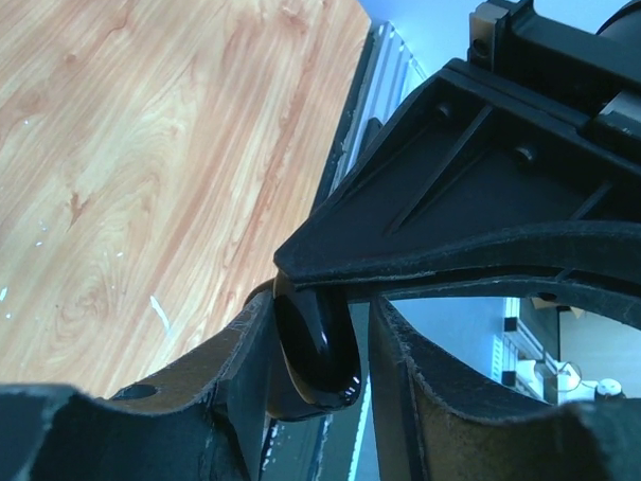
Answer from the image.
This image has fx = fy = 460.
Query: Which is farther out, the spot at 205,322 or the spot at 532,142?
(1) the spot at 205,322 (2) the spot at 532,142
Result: (1) the spot at 205,322
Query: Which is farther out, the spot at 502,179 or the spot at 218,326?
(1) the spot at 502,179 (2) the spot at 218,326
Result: (2) the spot at 218,326
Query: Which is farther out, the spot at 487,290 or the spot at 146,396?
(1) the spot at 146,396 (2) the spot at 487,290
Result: (2) the spot at 487,290
